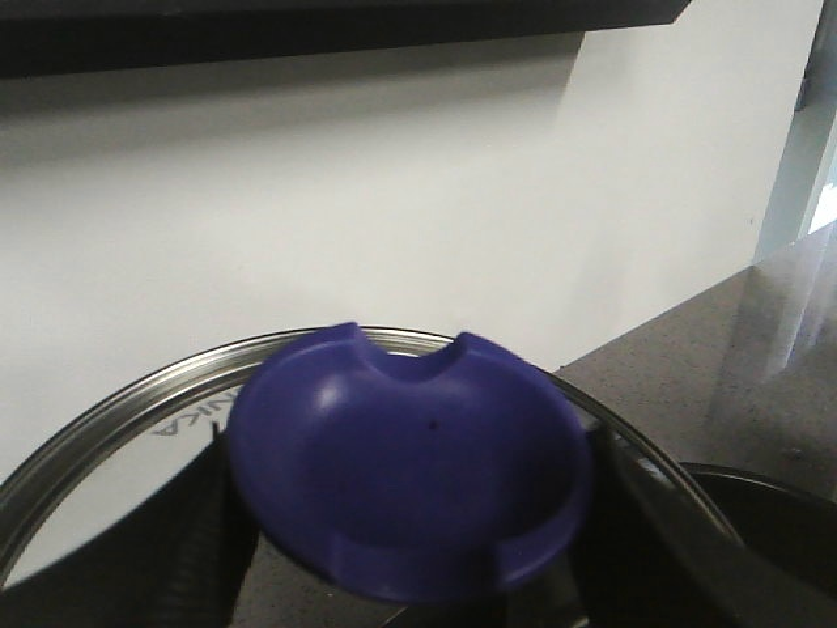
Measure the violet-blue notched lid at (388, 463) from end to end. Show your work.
True size ≈ 5.6 cm
Endpoints: (230, 451), (589, 480)
Size in the image = √((589 − 230)² + (480 − 451)²) = 360 px
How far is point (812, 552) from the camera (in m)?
0.274
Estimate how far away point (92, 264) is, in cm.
28.4
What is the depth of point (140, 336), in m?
0.310
